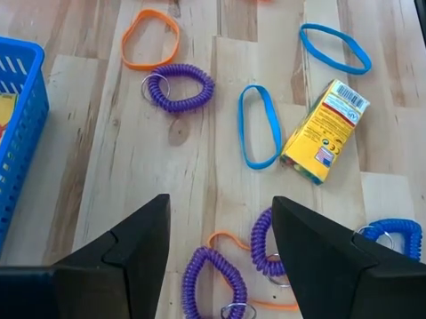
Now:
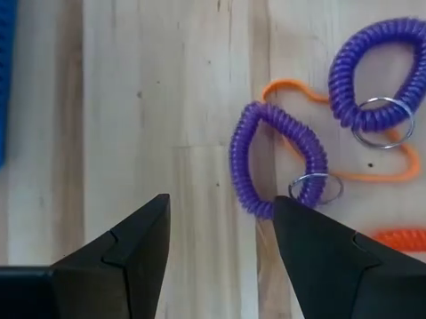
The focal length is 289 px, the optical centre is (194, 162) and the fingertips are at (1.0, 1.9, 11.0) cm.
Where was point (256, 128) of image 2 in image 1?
[203, 265]
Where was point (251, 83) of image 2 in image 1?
[202, 229]
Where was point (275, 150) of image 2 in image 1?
[213, 282]
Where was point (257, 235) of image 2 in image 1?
out of view
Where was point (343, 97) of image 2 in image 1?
[259, 251]
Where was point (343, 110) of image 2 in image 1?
[259, 259]
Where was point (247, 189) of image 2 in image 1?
[192, 310]
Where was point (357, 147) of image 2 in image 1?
[266, 283]
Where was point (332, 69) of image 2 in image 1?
[253, 230]
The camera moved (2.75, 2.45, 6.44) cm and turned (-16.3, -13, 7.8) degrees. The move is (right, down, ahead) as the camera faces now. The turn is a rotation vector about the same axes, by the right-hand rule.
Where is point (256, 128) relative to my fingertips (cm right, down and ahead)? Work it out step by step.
Match in image 1: (203, 265)
Lens distortion: small
With the camera's turn undone = (203, 265) rotated by (16.3, 13, -7.8) degrees = (276, 174)
Shift in y = 174 - 128 = 46 px
Pixels from centre = 174 - 162 = 12 px
Depth = (focal length × move down - pixels from centre × move ahead) / shift = (289 × 2.45 - 12 × 6.44) / 46 = (708.05 - 77.28) / 46 = 630.77 / 46 = 13.7 cm
Right of the camera = (x - centre x) × depth / focal length = (256 - 194) × 13.7 / 289 = 2.9 cm
Down from the camera = (y - centre y) × depth / focal length = (128 - 162) × 13.7 / 289 = -1.6 cm
From the fingertips = (right, down, depth) - fingertips = (2.9, -1.6, 13.7) - (1.0, 1.9, 11.0) = (1.9, -3.5, 2.7) cm
Between the fingers? no
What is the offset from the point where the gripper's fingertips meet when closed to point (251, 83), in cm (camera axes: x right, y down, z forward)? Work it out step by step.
Match in image 1: (202, 229)
Lens distortion: small
With the camera's turn undone = (202, 229) rotated by (16.3, 13, -7.8) degrees = (272, 140)
Shift in y = 140 - 83 = 57 px
Pixels from centre = 140 - 162 = -22 px
Depth = (focal length × move down - pixels from centre × move ahead) / shift = (289 × 2.45 - (-22) × 6.44) / 57 = (708.05 - (-141.68)) / 57 = 849.73 / 57 = 14.9 cm
Right of the camera = (x - centre x) × depth / focal length = (251 - 194) × 14.9 / 289 = 2.9 cm
Down from the camera = (y - centre y) × depth / focal length = (83 - 162) × 14.9 / 289 = -4.1 cm
From the fingertips = (right, down, depth) - fingertips = (2.9, -4.1, 14.9) - (1.0, 1.9, 11.0) = (1.9, -6.0, 3.9) cm
Between the fingers? no
